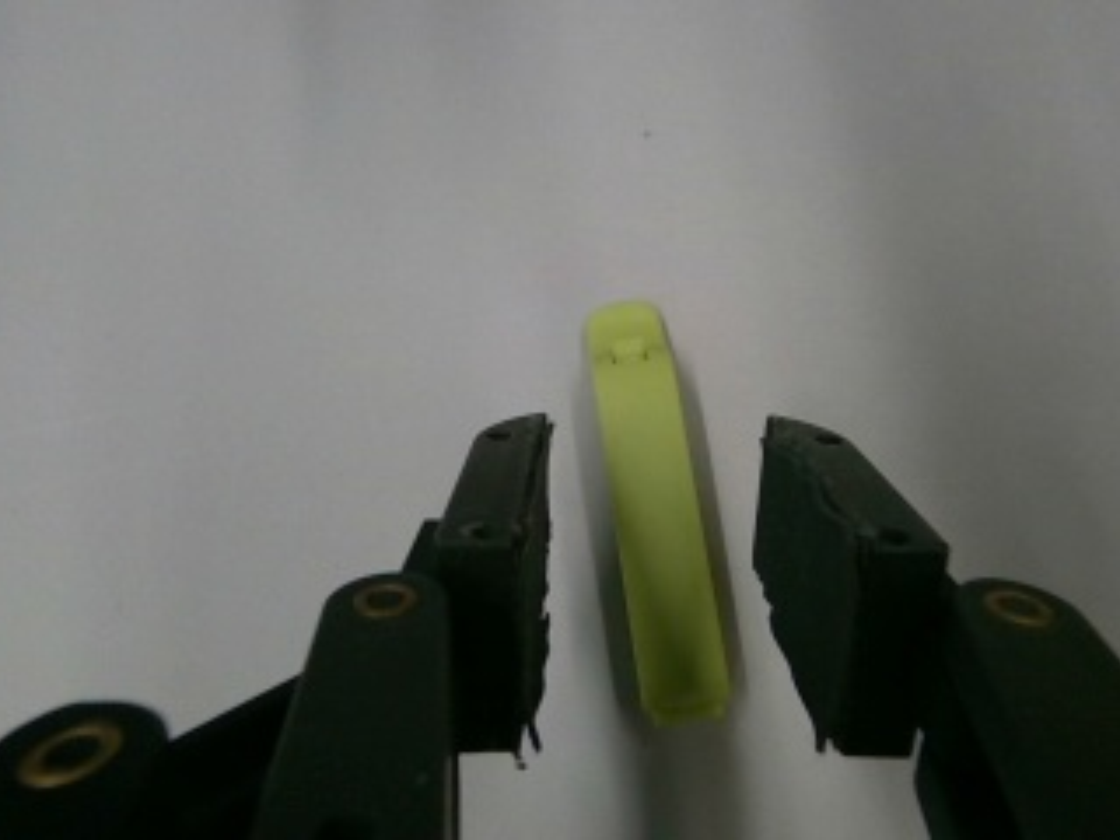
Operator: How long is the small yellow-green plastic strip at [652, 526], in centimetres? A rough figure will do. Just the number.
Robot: 7
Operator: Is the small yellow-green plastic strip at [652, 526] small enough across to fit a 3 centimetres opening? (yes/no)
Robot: yes
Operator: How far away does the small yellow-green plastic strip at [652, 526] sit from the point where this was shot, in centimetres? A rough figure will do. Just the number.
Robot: 12
